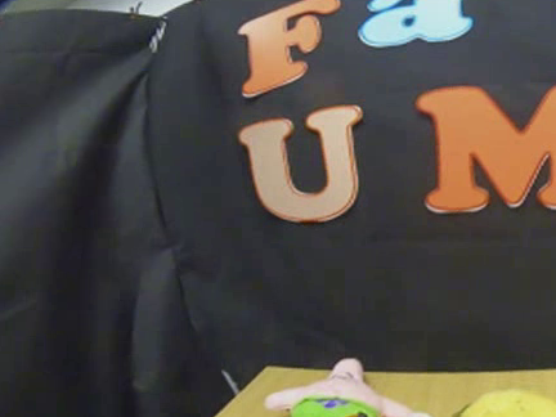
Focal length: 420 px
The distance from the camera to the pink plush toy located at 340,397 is 0.548 m.
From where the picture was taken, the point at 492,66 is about 0.703 m away.
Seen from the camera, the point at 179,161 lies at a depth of 1.099 m.
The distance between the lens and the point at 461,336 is 0.792 m.
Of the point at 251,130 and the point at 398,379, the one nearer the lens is the point at 398,379.
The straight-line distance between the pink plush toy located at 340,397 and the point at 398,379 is 0.238 m.
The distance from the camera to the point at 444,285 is 0.801 m.
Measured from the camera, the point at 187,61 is 1.075 m away.
